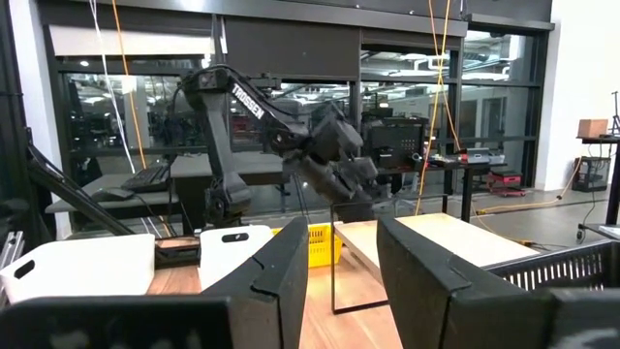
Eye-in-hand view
Measure how much further back the point at 243,15 is relative to the point at 145,208. (in metres) Leave out the unit.
=> 2.18
Measure how much further back the point at 571,17 is relative to the point at 77,98. (in metres) Leave out the unit.
=> 1.10
Measure how much further back the point at 45,121 is relative to the point at 129,187. (in metres) Leave out the unit.
=> 1.84
From where this photo was taken, how far away is the point at 261,63 in metres? Leave out the unit.
=> 3.29
